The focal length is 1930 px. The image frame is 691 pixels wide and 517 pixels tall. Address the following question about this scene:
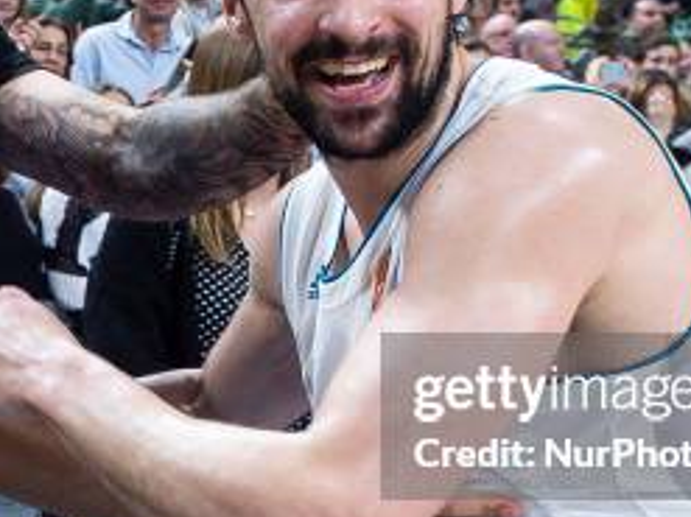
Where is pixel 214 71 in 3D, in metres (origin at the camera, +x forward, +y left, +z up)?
(4.30, 0.29, 0.42)

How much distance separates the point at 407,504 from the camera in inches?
79.0

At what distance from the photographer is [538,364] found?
6.74 feet

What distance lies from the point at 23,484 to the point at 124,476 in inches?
12.3

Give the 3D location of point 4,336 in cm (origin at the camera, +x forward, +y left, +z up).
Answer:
(211, 38, -9)

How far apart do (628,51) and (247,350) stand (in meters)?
9.10

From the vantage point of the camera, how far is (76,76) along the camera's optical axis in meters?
8.42

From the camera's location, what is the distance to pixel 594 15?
15.3 meters

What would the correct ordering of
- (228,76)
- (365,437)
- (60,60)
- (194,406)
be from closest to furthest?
(365,437) → (194,406) → (228,76) → (60,60)

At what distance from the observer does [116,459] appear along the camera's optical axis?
2018 mm

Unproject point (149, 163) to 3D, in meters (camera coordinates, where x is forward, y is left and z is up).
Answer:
(2.88, 0.29, 0.14)

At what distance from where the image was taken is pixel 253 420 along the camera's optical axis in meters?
2.76

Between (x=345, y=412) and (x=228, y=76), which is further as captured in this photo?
(x=228, y=76)

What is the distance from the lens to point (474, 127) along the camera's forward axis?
7.02 feet

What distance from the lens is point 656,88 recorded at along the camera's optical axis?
337 inches

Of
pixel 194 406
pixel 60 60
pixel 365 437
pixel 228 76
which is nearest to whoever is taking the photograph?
pixel 365 437

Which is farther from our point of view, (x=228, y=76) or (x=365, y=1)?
(x=228, y=76)

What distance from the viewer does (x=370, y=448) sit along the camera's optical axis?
1963mm

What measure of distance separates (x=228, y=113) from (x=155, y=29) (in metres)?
5.87

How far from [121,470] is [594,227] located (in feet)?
1.84

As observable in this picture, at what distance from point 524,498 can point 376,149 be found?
0.43 metres

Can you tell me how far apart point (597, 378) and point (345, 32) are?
48 centimetres
